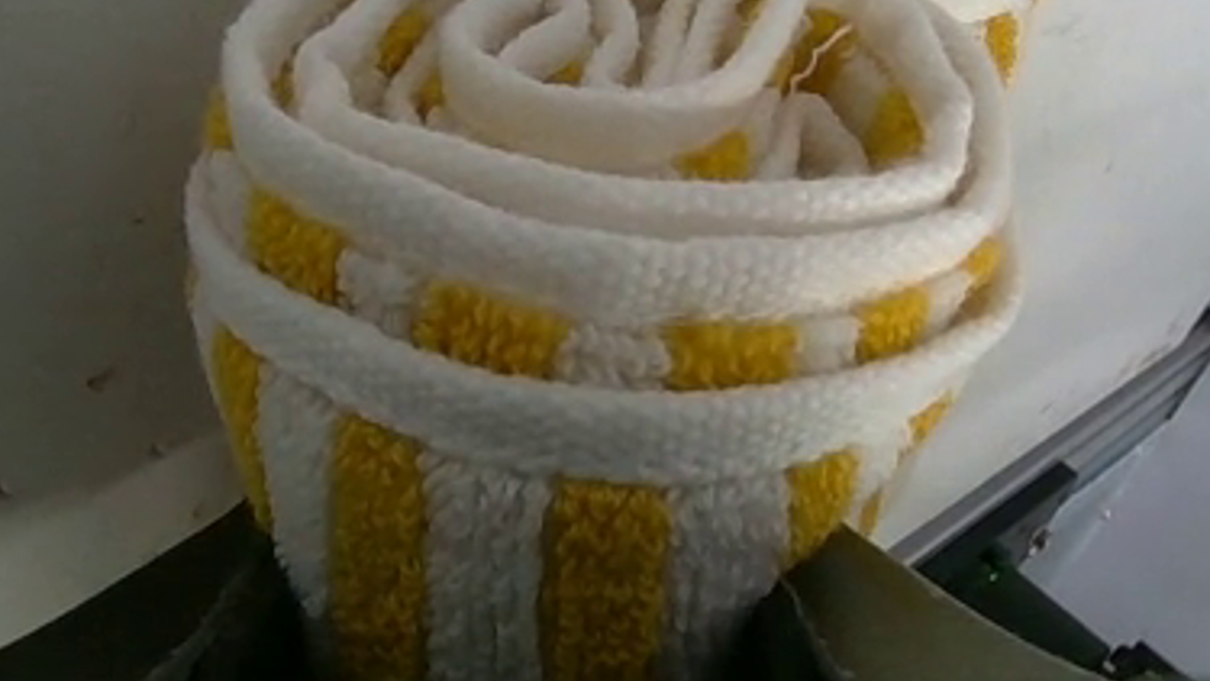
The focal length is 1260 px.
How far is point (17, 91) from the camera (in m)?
0.106
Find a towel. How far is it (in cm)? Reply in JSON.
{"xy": [598, 198], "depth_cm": 9.3}
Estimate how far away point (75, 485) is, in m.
0.139
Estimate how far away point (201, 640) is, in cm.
8.0
